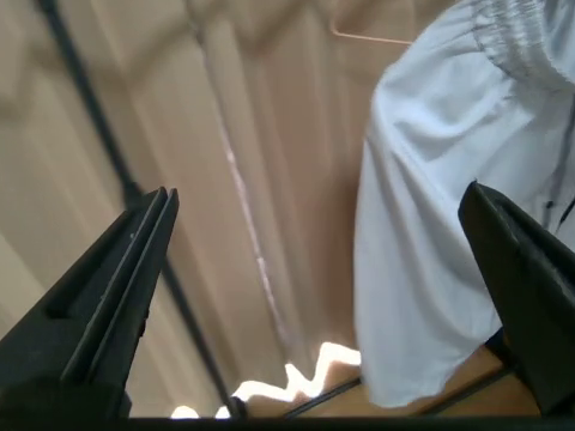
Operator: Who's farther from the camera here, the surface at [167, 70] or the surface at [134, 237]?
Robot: the surface at [167, 70]
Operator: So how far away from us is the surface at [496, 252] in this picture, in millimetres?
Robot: 111 millimetres
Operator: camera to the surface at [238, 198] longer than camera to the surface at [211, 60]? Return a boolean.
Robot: true
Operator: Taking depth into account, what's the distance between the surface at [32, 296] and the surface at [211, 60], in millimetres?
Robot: 536 millimetres
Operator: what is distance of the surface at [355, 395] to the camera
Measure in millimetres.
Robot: 1088 millimetres
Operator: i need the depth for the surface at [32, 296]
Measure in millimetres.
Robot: 716 millimetres
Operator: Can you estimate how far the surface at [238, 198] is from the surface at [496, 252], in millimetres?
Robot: 658 millimetres
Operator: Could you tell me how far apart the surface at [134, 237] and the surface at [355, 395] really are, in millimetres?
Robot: 1121 millimetres
